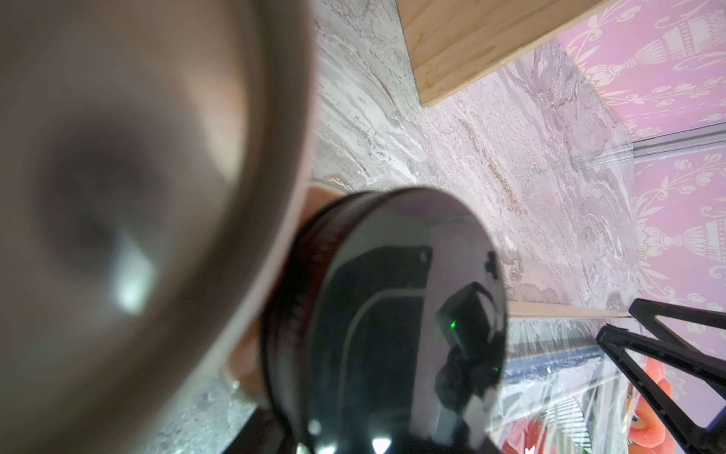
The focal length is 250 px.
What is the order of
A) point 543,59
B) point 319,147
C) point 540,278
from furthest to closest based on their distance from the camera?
point 543,59 > point 540,278 > point 319,147

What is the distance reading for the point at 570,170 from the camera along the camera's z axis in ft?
1.177

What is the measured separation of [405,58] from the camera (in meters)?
0.189

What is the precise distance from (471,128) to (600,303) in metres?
0.373

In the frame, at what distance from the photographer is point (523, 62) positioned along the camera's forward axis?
0.299 metres

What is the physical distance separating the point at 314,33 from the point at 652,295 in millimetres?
843

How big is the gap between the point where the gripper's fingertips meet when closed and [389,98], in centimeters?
15.7

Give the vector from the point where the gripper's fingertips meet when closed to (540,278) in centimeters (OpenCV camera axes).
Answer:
(20.5, 0.8, 19.4)

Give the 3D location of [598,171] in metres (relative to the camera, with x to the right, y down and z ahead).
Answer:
(0.402, -0.082, 0.428)

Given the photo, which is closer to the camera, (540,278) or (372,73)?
(372,73)

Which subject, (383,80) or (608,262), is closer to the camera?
(383,80)

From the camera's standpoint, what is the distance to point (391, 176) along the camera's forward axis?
0.175 m

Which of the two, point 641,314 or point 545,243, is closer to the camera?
point 641,314

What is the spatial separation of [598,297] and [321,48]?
19.67 inches

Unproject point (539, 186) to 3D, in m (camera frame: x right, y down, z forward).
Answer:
(0.211, -0.040, 0.300)

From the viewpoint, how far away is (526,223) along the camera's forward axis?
0.910 ft

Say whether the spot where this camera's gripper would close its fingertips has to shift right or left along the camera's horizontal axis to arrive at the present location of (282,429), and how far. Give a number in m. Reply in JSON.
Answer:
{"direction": "left", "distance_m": 0.019}

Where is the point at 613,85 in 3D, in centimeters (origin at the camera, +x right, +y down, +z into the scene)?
(44.3, -22.5, 44.4)

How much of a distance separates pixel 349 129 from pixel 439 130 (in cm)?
8.7

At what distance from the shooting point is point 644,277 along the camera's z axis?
58.4cm

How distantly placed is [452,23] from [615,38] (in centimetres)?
39.0

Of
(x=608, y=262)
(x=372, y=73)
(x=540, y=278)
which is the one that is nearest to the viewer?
(x=372, y=73)

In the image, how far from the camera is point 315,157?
0.475 feet

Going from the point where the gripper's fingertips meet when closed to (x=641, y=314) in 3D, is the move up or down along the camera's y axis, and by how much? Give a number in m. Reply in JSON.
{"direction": "down", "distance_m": 0.025}

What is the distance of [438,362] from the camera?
6.2cm

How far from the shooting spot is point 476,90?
0.786ft

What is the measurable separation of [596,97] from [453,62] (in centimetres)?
46.2
